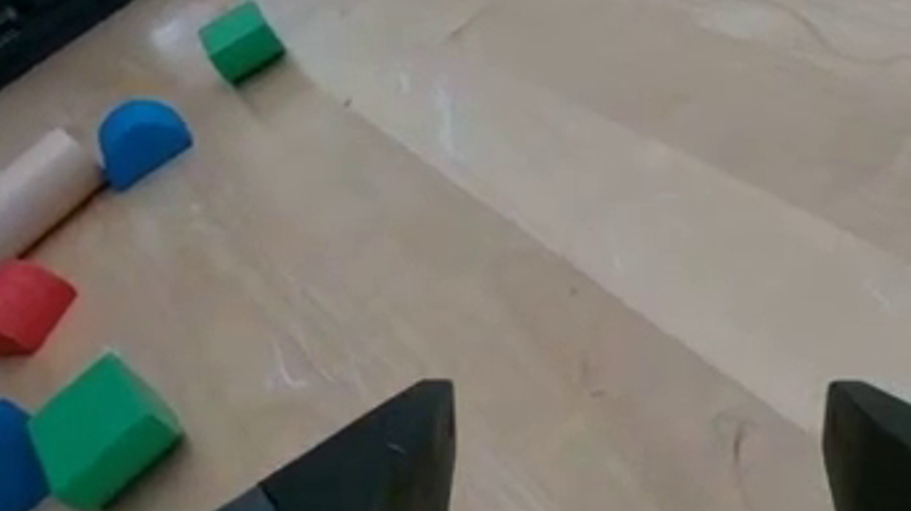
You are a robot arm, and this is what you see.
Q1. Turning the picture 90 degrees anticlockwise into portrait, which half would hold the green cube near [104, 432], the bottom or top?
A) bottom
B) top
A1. A

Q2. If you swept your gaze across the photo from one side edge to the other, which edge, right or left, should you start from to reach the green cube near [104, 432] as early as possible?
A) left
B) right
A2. A

